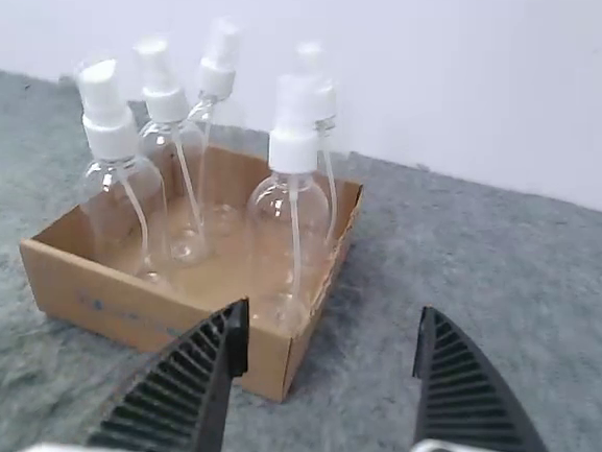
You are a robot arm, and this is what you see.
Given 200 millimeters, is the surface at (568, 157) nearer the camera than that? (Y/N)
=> N
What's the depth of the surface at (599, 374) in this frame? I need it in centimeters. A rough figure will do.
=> 28 centimeters
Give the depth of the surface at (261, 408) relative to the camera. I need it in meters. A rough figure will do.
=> 0.25 meters
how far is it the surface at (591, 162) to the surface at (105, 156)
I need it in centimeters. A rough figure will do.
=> 39 centimeters
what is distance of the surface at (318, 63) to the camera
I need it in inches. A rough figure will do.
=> 10 inches
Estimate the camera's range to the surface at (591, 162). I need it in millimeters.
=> 407 millimeters
